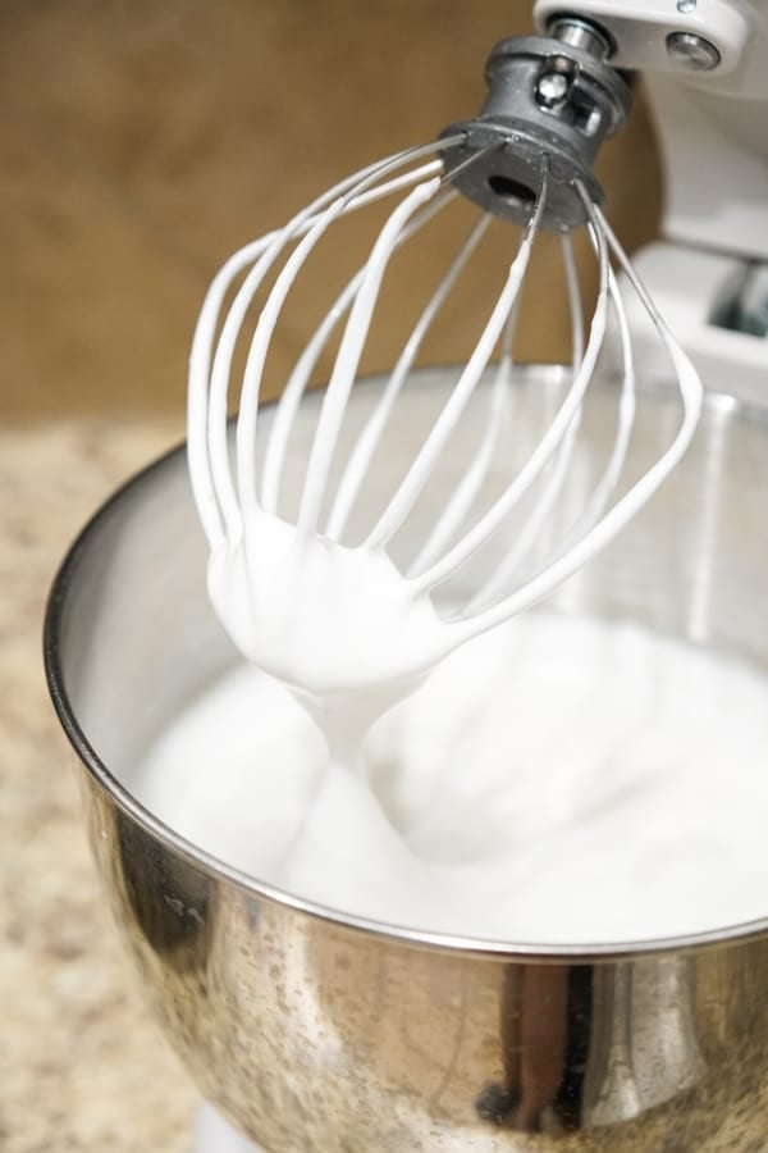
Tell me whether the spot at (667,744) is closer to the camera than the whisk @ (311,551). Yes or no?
No.
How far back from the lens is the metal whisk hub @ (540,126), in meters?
Around 0.505 meters.
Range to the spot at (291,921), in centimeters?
Around 45.3 centimeters.
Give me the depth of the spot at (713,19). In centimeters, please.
Around 50.3 centimeters.
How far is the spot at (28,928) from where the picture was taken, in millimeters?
Around 662 millimeters.
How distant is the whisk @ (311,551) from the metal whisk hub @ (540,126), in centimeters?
Around 10.6 centimeters.
